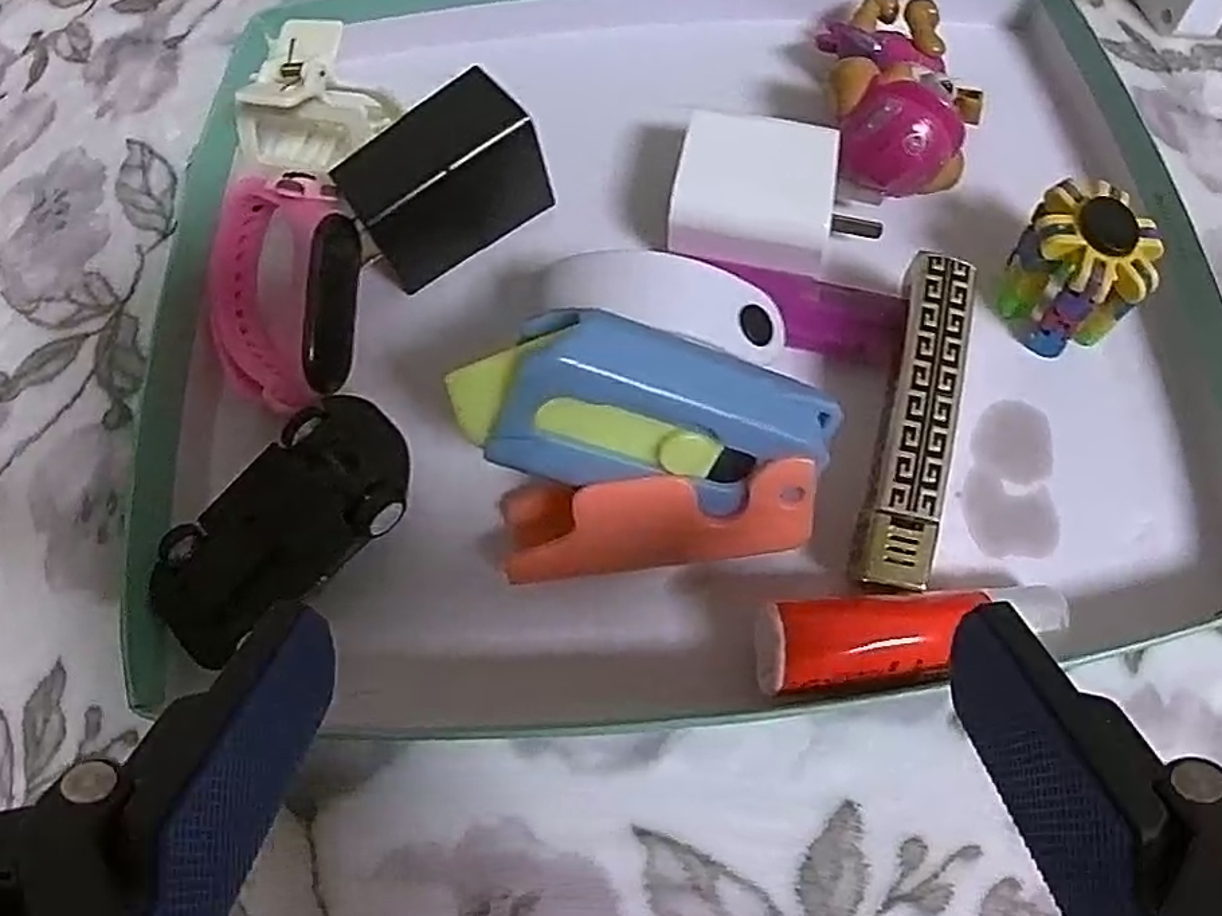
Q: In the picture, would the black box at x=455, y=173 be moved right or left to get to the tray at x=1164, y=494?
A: right
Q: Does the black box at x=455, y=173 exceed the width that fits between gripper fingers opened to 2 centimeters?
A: yes
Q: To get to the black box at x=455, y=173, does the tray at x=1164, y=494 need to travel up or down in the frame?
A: up
